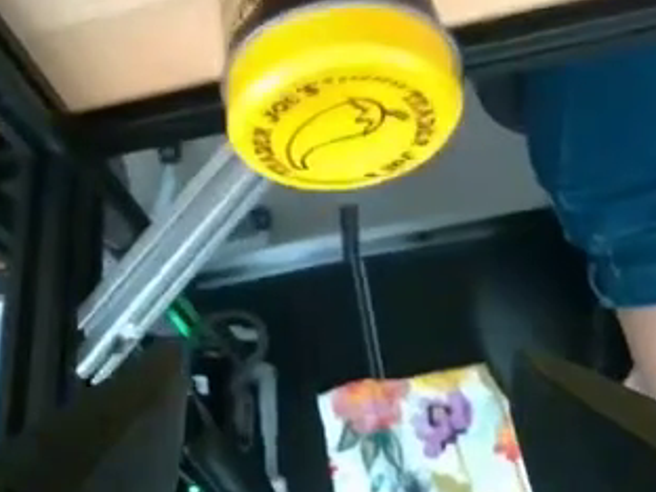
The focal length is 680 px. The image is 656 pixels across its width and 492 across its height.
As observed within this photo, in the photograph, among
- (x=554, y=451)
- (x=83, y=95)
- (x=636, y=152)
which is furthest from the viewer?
(x=636, y=152)

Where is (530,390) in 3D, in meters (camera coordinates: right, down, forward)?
(0.028, 0.020, 0.099)

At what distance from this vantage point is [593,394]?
0.288 feet

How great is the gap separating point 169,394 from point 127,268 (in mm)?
153

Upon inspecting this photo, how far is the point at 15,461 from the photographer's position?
0.064 m

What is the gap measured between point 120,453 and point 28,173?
0.214 meters

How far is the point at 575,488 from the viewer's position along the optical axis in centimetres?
8.8

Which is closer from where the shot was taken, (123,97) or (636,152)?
(123,97)

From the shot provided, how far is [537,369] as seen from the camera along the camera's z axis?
99 mm

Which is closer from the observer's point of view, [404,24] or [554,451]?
[554,451]

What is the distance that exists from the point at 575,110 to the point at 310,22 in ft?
1.531

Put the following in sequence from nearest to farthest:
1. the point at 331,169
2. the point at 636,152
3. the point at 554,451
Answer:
the point at 554,451, the point at 331,169, the point at 636,152

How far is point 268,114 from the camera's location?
13.0cm

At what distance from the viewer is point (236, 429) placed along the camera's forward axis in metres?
0.439

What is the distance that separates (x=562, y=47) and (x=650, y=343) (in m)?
0.437

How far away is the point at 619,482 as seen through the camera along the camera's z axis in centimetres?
7.8

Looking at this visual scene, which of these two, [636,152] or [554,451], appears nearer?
[554,451]

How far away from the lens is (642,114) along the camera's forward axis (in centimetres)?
51.9

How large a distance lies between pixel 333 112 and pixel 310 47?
15 mm

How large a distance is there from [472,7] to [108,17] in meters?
0.138

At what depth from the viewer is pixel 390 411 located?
135.4 cm

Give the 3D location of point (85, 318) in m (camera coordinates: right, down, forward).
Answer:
(-0.087, 0.026, 0.237)

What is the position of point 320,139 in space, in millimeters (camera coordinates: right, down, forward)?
(-2, -22, 140)
